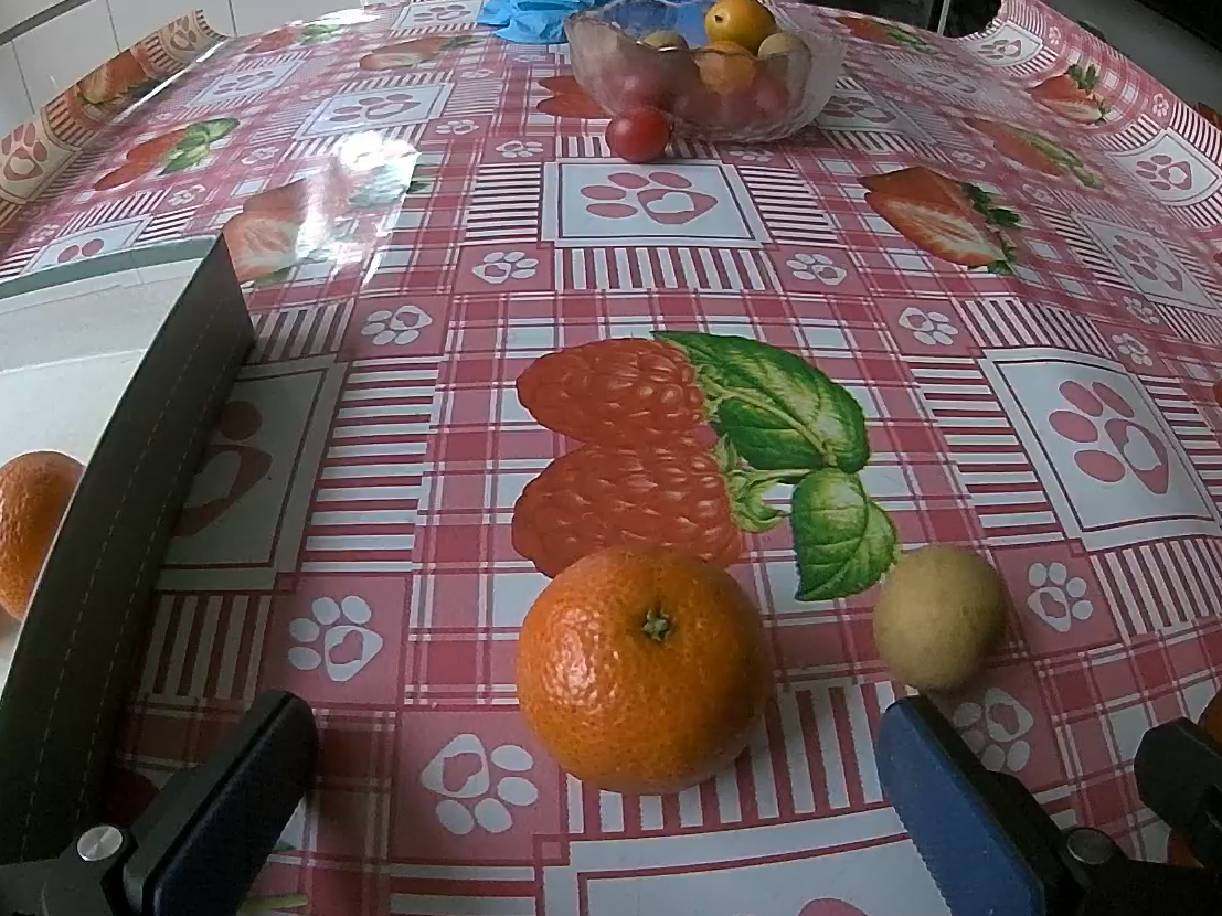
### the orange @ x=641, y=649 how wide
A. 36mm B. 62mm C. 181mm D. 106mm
A. 36mm

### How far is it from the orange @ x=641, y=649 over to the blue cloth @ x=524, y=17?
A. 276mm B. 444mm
B. 444mm

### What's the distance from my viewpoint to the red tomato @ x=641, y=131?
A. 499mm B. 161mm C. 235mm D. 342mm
C. 235mm

